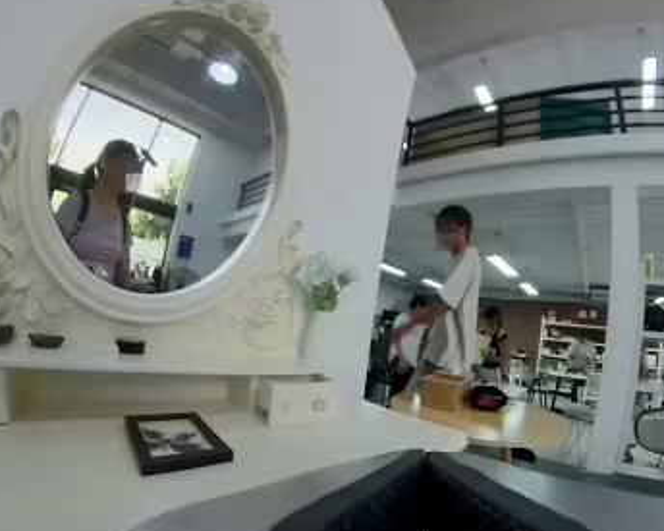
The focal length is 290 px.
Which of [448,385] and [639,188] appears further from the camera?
[639,188]

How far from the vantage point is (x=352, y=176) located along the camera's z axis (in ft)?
2.921

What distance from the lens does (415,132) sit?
12.495 ft

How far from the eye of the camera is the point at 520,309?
4431mm

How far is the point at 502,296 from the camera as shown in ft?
14.970

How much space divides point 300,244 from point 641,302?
2.443 meters

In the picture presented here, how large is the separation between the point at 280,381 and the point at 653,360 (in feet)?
9.167

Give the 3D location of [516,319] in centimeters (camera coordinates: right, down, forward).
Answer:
(326.6, 92.5, 443.9)

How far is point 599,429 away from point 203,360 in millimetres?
2589

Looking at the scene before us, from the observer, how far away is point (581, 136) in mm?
2142

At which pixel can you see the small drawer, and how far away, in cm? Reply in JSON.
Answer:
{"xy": [298, 400], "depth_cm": 48.7}

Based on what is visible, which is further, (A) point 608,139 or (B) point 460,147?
(B) point 460,147

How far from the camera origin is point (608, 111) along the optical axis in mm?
1964

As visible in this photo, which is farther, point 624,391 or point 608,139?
point 608,139

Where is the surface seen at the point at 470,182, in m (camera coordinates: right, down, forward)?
(1.434, -0.946, 2.888)

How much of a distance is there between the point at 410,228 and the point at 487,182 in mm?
1560

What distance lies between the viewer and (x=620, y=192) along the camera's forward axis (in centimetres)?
166.2

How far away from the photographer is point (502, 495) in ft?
0.182
